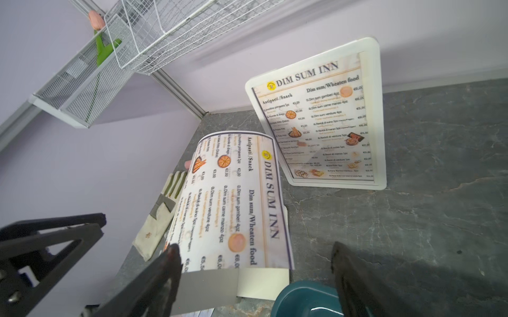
Compared with the fingertips, the menu at (228, 231) sits off to the side by 0.023 meters left.
The fingertips would come level with the menu at (228, 231) after a forward move of 0.044 meters.
